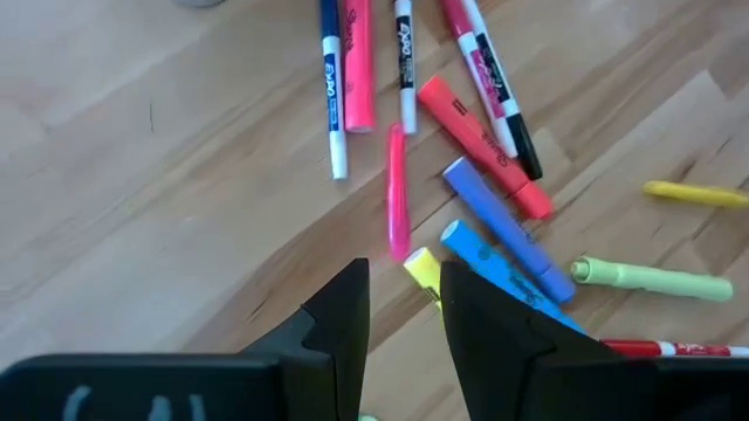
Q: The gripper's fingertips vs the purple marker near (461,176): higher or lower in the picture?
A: lower
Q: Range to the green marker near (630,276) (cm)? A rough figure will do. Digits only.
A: 26
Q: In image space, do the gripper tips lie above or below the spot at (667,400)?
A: above
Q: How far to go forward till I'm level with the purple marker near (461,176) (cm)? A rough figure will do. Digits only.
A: 14
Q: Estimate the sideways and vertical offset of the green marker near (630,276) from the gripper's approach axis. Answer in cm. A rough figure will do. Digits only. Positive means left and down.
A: -16, 7
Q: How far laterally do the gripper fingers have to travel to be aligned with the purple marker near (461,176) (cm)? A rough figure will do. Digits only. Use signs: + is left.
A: -4
